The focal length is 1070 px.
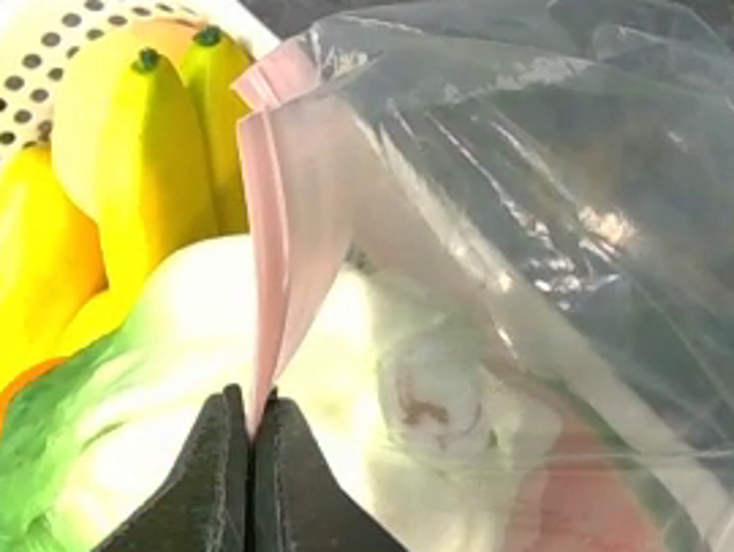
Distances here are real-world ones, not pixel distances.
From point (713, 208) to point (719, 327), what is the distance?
37 mm

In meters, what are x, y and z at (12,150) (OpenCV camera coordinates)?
(-0.143, -0.050, 0.416)

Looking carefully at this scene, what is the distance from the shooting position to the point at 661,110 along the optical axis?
0.34m

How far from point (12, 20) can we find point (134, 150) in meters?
0.12

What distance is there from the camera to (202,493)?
4.15 inches

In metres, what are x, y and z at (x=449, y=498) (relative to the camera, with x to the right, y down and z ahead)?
(0.014, 0.039, 0.188)

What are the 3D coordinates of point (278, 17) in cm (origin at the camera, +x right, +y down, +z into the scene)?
(-3.6, -10.4, 42.7)

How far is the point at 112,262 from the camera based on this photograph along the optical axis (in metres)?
0.32

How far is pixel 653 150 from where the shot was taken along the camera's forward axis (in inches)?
13.52

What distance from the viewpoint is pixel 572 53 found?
358 mm

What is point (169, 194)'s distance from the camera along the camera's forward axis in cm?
30.5

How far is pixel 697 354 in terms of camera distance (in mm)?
330

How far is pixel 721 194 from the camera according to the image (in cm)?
33.5

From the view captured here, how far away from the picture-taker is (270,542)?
0.10 m
